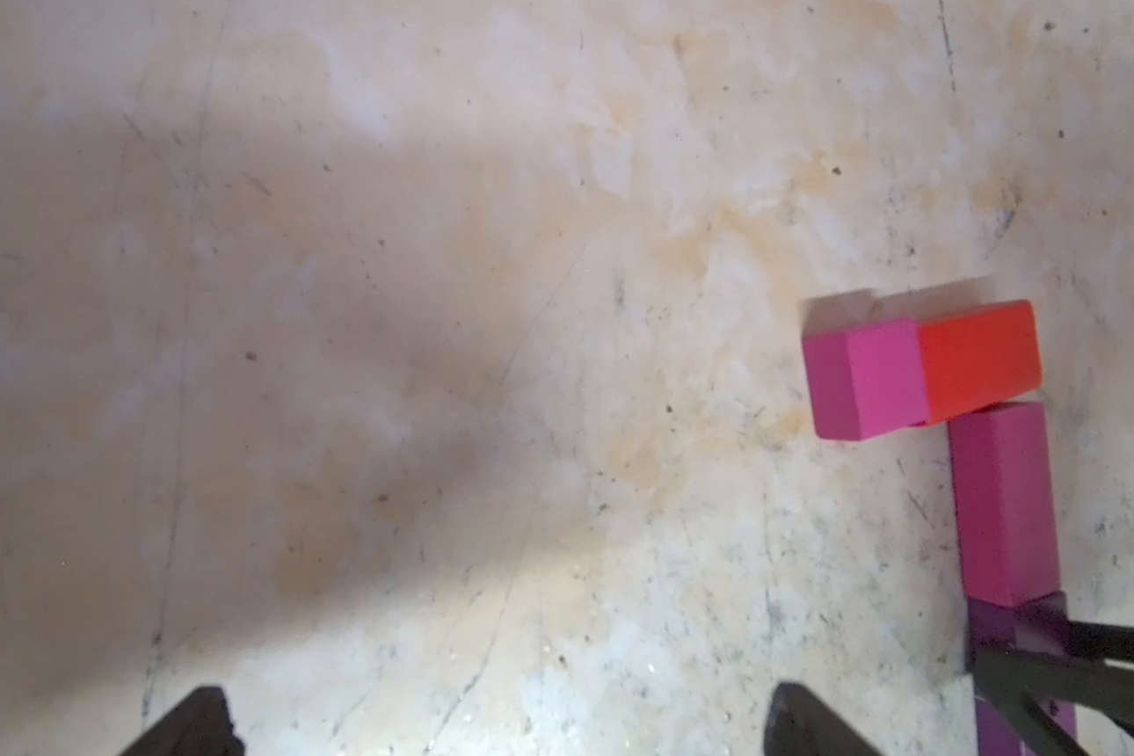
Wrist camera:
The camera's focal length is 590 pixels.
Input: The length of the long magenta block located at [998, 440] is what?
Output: approx. 0.062m
